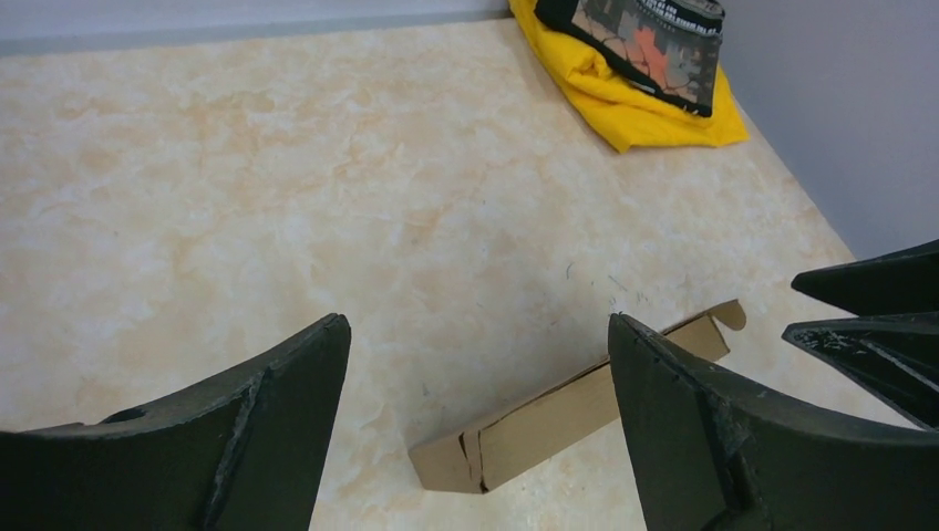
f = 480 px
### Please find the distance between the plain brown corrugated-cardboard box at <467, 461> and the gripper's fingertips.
12.2 centimetres

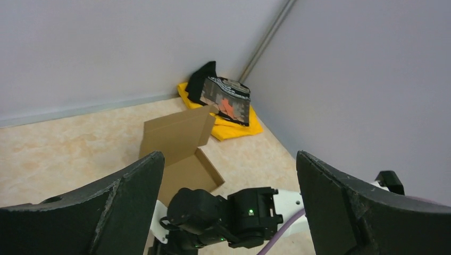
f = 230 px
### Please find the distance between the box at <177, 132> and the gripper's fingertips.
44.7 centimetres

